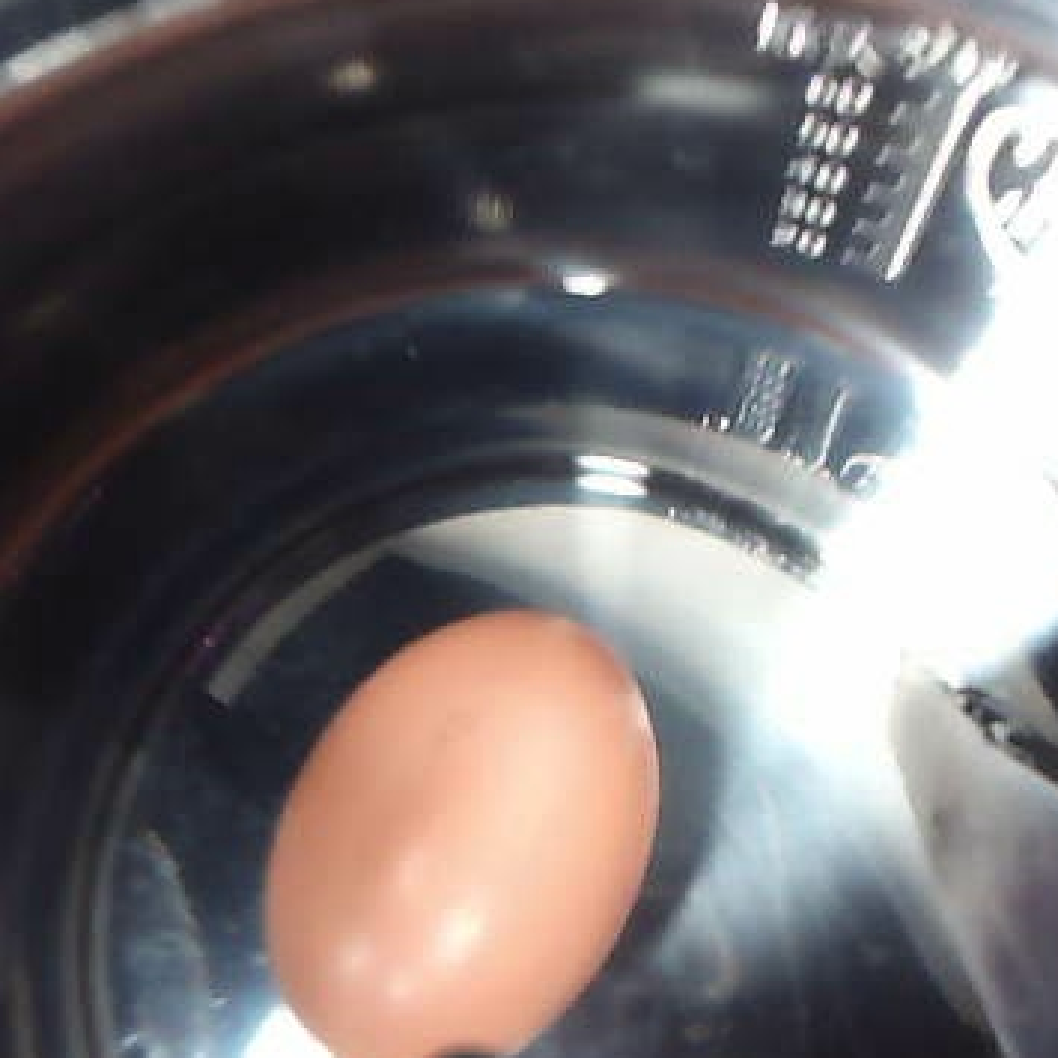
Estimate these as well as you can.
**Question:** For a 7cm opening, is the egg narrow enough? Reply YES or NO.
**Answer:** YES

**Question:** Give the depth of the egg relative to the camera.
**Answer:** The camera is 14.8cm from the egg.

